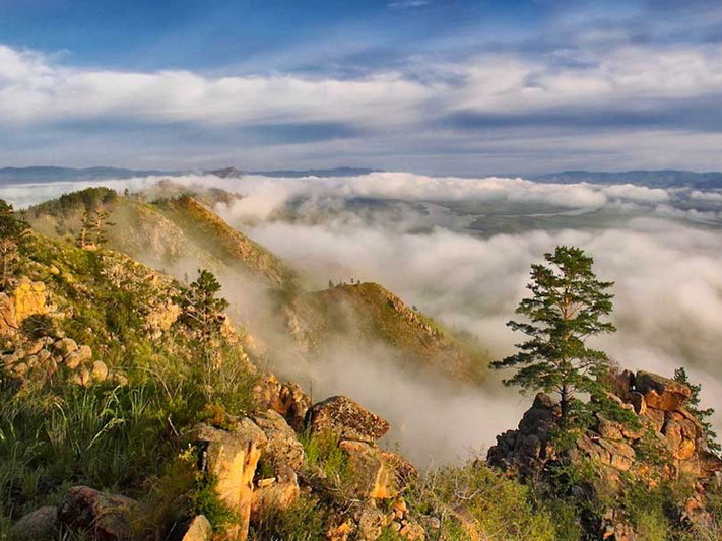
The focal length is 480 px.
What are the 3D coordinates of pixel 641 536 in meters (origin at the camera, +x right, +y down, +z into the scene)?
(15.42, 14.63, 26.09)

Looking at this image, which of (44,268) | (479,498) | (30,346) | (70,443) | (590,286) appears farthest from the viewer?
(44,268)

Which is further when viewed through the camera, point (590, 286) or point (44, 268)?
point (44, 268)

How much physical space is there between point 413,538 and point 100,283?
54646 mm

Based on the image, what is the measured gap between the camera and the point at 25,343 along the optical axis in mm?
25985

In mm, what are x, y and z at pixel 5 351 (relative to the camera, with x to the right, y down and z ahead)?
(-15984, 3663, 22141)

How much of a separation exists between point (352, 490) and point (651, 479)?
32416mm

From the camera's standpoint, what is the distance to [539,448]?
1230 inches

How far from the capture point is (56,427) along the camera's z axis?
22.0ft

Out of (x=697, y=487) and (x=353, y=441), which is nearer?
(x=353, y=441)

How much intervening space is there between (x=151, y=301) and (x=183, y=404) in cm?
5364

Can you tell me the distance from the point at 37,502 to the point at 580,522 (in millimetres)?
27850

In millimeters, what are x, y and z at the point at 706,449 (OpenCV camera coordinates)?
(27657, 14318, 37860)

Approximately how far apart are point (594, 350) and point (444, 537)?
95.4 ft

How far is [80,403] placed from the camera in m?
7.63

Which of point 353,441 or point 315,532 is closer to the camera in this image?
point 315,532

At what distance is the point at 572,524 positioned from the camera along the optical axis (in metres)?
24.8

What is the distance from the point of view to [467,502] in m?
11.4

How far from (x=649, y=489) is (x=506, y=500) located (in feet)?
59.9

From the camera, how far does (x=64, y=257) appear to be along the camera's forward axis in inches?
2168

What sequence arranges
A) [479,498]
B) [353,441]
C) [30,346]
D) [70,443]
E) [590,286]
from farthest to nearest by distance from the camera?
[590,286], [30,346], [479,498], [353,441], [70,443]

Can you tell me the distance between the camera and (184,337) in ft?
46.3

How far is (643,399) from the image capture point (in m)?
39.2
